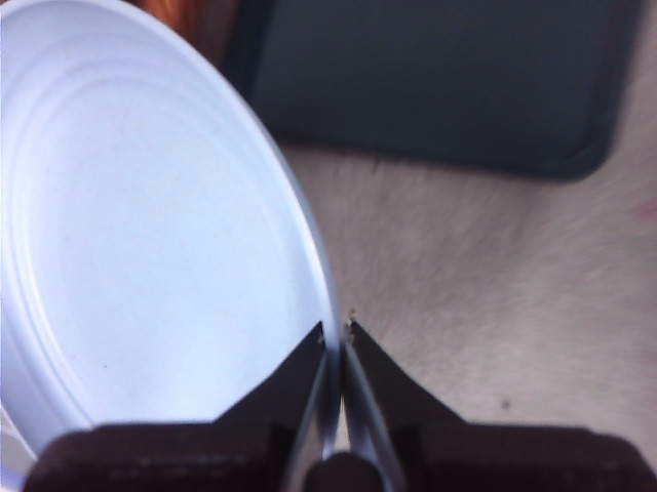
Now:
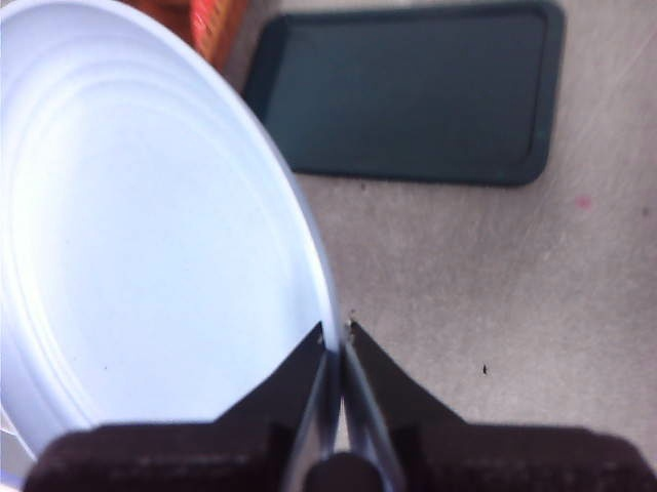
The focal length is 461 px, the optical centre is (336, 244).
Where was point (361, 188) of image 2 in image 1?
[373, 171]
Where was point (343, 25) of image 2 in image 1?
out of view
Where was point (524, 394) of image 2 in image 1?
hidden
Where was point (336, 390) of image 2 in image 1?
on the gripper
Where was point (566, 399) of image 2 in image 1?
hidden
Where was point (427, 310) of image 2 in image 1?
[443, 325]
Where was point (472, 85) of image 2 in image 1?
[520, 46]
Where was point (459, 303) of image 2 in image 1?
[481, 322]
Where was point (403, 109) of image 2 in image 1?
[431, 72]
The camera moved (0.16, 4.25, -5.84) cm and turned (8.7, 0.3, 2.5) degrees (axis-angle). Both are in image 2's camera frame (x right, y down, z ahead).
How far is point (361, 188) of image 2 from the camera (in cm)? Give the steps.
Same point in image 1: (373, 171)
Lens distortion: small
Corrected for the turn = (373, 171) rotated by (-8.7, -0.3, -2.5) degrees = (368, 240)
Disparity in y = 240 - 188 = 52 px
Pixels from centre = 240 - 244 = -4 px
Depth = (focal length * move down - pixels from centre * move ahead) / disparity = (461 * 4.25 - (-4) * (-5.84)) / 52 = (1959.25 - 23.36) / 52 = 1935.89 / 52 = 37.2 cm
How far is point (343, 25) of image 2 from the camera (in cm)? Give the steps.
Same point in image 1: out of view, so can't triangulate
Depth ~ 43.0 cm
